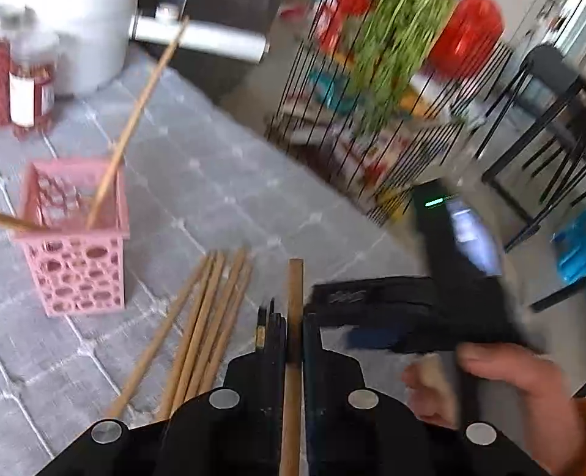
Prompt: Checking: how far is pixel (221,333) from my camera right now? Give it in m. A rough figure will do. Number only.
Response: 0.30

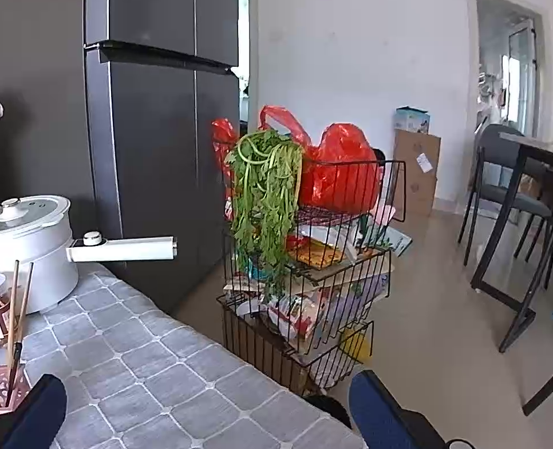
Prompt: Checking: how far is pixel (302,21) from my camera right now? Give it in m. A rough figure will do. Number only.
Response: 2.53

